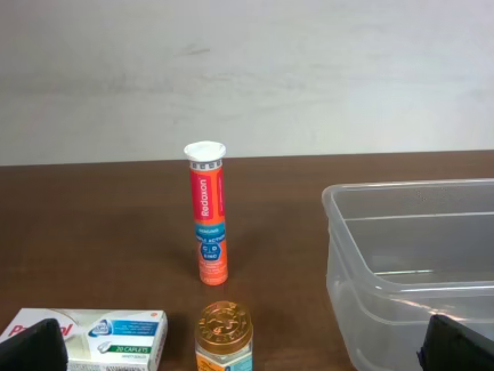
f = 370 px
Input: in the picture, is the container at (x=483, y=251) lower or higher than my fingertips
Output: higher
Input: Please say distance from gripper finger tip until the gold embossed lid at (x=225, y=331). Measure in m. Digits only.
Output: 0.158
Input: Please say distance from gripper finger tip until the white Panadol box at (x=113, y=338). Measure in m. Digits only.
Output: 0.206
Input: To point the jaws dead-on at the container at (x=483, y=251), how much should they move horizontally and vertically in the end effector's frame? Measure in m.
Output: 0.227 right, 0.123 down
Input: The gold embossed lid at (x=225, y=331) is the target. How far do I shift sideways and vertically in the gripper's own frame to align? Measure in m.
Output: 0.014 left, 0.110 down
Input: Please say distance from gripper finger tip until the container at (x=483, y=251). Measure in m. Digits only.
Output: 0.344
